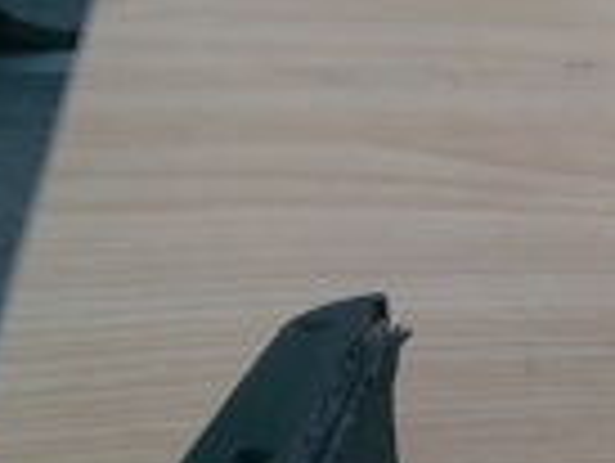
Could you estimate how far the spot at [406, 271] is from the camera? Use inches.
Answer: 8.5 inches
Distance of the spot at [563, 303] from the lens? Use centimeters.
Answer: 20.4 centimeters
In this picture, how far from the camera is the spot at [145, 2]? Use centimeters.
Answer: 29.3 centimeters
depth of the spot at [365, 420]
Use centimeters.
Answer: 8.7 centimeters
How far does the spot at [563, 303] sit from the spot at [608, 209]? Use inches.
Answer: 1.2 inches
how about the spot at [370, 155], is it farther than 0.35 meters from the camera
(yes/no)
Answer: No
